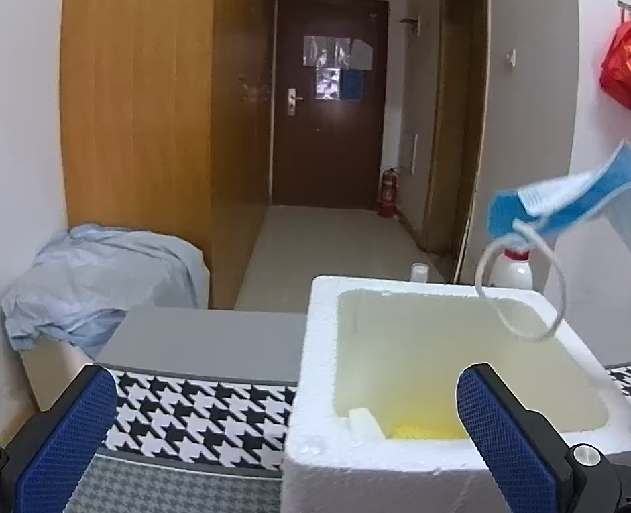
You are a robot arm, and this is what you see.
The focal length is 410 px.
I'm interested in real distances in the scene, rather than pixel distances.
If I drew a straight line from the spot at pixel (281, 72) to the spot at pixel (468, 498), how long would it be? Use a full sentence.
Measured point to point, the spot at pixel (281, 72) and the spot at pixel (468, 498) are 388.0 cm apart.
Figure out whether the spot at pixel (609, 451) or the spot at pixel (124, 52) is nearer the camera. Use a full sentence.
Of the spot at pixel (124, 52) and the spot at pixel (609, 451), the camera is closer to the spot at pixel (609, 451).
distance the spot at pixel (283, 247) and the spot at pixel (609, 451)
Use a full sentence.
The spot at pixel (283, 247) and the spot at pixel (609, 451) are 285.5 cm apart.
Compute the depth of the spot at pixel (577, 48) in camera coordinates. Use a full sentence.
The camera depth at the spot at pixel (577, 48) is 111.8 cm.
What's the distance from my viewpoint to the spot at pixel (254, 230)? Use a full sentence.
The camera is separated from the spot at pixel (254, 230) by 286.0 cm.
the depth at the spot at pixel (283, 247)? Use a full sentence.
The camera's distance to the spot at pixel (283, 247) comes out to 296.4 cm.
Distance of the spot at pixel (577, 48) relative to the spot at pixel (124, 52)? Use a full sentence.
The real-world distance between the spot at pixel (124, 52) and the spot at pixel (577, 48) is approximately 160.4 cm.
